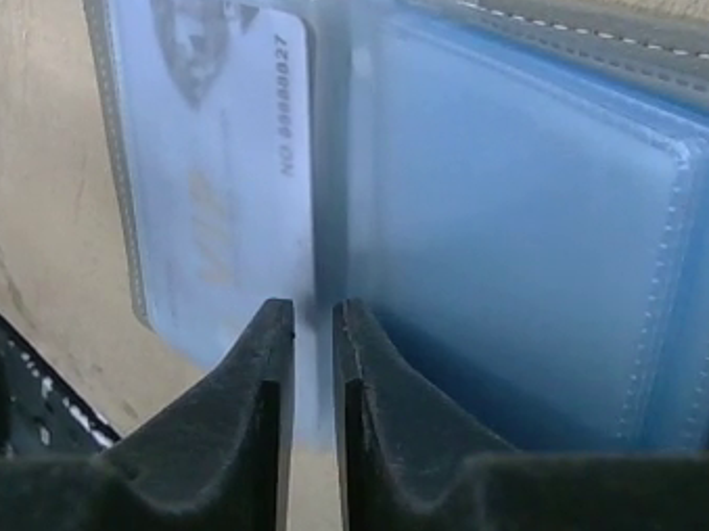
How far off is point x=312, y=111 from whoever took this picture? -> 133 mm
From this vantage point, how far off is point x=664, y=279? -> 88 mm
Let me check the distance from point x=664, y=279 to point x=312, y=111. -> 66 mm
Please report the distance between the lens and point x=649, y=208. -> 86 mm
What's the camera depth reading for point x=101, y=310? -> 249 mm
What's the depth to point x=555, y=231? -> 99 mm
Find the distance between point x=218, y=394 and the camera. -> 98 mm
